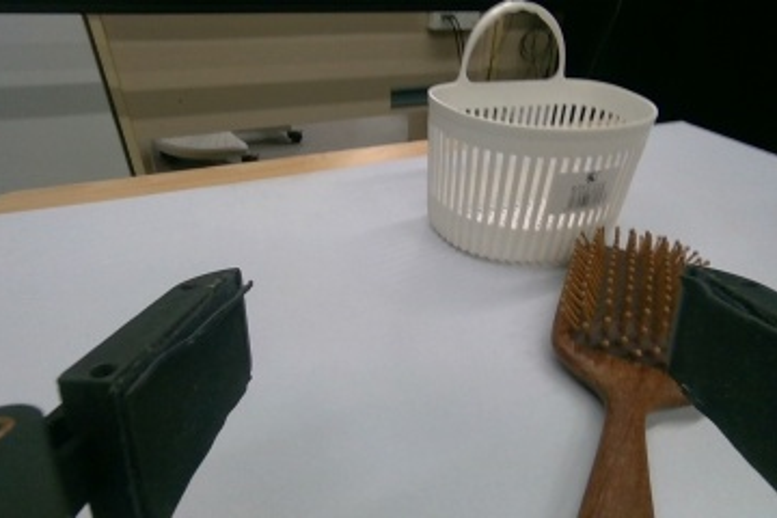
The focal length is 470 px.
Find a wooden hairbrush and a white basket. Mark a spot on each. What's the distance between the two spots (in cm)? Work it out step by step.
Wooden hairbrush: pixel (620, 290), depth ≈ 27.1 cm
White basket: pixel (536, 141), depth ≈ 27.7 cm
Difference in the image plane ≈ 10.0 cm
Depth difference = 27.7 − 27.1 = 0.6 cm
Distance = √(difference in the image plane² + depth difference²) = √(10.0² + 0.6²) = 10.0 cm
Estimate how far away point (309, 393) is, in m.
0.23
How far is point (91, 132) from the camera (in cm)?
120.7
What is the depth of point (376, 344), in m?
0.26
